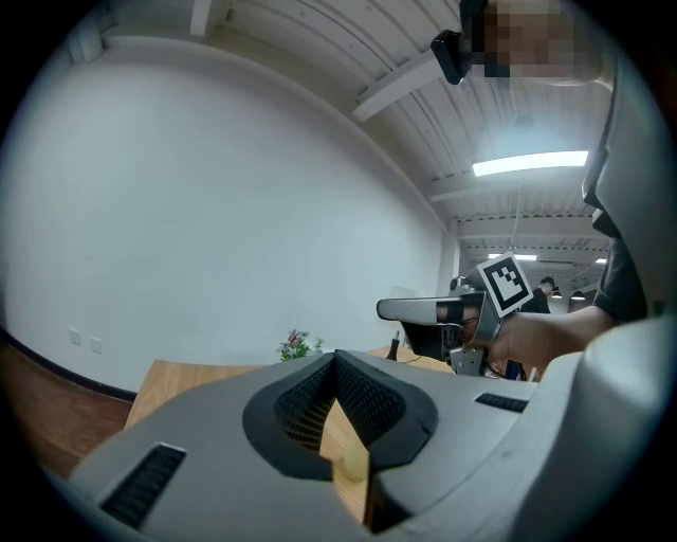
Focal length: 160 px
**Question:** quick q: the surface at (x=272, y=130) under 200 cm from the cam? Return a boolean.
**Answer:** True

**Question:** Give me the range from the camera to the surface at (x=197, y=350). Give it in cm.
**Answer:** 68.8 cm from the camera.

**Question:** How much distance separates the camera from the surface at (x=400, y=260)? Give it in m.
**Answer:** Roughly 1.730 m from the viewpoint.

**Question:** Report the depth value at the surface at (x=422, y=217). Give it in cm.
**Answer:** Looks like 201.2 cm.

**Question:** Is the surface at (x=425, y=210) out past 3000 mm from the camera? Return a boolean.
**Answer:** False

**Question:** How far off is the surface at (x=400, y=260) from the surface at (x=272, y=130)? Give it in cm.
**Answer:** roughly 169.7 cm

